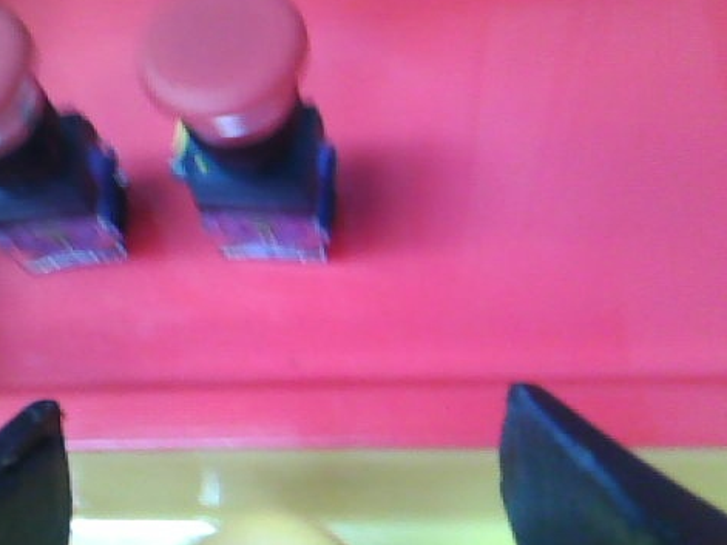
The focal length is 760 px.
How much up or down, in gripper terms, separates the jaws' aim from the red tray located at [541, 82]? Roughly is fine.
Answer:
Up 3 cm
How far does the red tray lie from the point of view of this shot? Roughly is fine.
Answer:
Around 25 cm
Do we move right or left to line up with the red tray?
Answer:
Right
